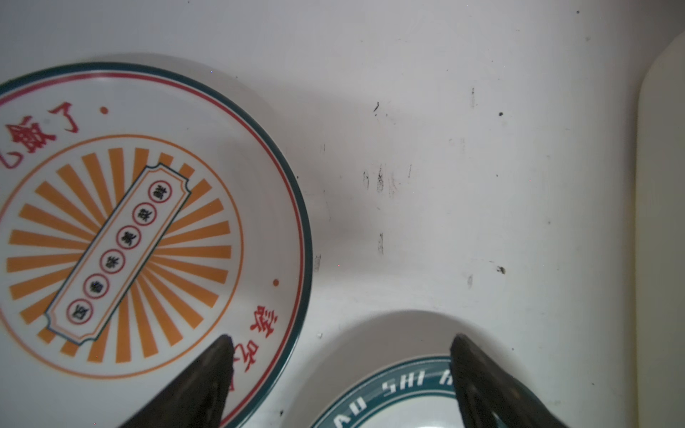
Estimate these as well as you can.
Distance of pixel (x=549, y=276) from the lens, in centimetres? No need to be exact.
Depth: 16 cm.
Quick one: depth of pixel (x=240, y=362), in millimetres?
About 122 mm from the camera.
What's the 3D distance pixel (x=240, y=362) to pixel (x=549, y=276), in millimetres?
Around 200 mm.
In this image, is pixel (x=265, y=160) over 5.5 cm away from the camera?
yes
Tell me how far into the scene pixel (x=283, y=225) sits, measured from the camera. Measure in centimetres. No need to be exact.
Roughly 13 cm.
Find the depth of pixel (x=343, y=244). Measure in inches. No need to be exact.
Looks like 6 in.
